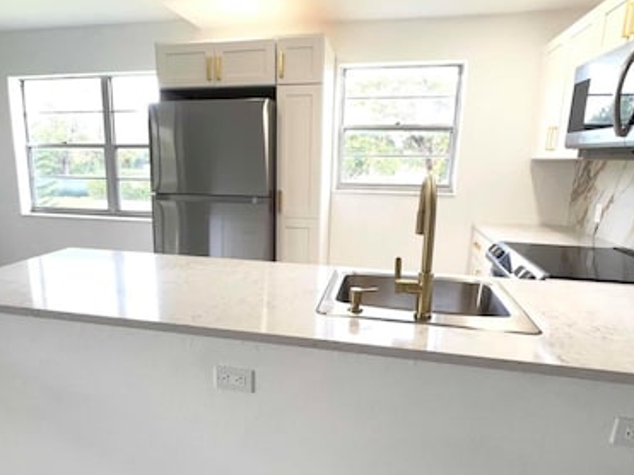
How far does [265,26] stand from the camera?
3.43m

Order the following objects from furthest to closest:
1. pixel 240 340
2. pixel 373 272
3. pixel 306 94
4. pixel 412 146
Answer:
pixel 412 146 → pixel 306 94 → pixel 373 272 → pixel 240 340

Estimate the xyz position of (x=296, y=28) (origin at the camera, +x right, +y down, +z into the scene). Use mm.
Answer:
(-181, -1598, 3421)

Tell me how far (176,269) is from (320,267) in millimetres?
590

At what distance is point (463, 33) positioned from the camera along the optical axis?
3288 mm

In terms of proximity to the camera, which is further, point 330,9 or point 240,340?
point 330,9

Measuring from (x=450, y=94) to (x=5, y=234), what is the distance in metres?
4.45

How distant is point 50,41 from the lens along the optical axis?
3888mm

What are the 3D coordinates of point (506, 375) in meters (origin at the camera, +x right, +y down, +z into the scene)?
(0.47, 0.35, 1.11)

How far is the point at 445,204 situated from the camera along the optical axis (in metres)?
3.49

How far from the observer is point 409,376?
116 cm

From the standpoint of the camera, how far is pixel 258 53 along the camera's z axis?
3.00 metres

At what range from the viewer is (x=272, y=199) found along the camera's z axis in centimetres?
306

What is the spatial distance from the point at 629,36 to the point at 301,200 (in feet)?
6.30

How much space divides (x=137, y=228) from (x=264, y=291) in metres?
3.00

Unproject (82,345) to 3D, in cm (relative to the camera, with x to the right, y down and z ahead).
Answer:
(-75, 35, 132)

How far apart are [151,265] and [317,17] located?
7.79 feet

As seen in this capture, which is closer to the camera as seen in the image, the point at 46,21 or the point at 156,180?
the point at 156,180

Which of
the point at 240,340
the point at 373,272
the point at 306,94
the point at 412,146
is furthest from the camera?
the point at 412,146

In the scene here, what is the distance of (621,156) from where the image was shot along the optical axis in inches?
86.2

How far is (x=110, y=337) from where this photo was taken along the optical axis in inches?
50.9

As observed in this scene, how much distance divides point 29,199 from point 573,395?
4878 mm
